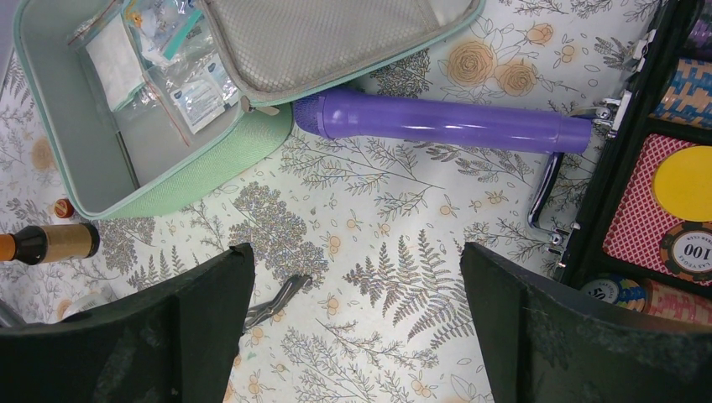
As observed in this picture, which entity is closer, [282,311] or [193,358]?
[193,358]

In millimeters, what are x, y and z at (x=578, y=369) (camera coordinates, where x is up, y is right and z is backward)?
(-32, 42, -70)

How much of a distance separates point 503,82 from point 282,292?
283 millimetres

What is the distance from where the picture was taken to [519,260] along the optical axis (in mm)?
299

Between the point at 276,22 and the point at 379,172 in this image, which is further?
the point at 379,172

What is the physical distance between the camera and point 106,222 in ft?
1.491

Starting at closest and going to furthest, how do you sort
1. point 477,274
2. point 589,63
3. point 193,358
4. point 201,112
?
1. point 193,358
2. point 477,274
3. point 589,63
4. point 201,112

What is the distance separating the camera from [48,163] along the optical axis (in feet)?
1.607

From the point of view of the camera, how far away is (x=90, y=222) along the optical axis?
1.527 feet

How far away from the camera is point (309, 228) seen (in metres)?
0.361

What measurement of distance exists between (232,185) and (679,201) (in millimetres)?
383

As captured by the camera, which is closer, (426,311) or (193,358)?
(193,358)

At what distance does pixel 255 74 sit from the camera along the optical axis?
0.906 feet

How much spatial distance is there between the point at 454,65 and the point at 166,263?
37.7cm

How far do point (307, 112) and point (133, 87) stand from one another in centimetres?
22.1

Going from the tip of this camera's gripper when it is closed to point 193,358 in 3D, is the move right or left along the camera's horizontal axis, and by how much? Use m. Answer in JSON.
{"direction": "left", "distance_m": 0.043}

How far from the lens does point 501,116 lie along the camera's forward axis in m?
0.269

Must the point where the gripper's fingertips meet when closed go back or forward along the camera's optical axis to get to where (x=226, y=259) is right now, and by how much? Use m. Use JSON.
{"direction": "back", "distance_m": 0.028}

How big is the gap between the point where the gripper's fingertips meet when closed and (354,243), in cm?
19.7

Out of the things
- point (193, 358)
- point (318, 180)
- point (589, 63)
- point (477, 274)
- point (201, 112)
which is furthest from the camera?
point (201, 112)

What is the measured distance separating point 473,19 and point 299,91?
164mm

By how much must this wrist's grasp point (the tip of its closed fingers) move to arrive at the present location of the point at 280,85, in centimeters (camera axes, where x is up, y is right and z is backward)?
(11.1, -6.0, -12.9)

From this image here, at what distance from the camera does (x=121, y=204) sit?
333 mm

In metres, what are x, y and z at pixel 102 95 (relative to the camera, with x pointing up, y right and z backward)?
(0.127, -0.295, -0.413)

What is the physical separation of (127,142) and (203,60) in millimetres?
149

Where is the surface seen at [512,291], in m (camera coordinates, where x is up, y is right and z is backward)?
(-0.024, 0.042, -0.099)

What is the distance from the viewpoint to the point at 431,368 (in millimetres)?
322
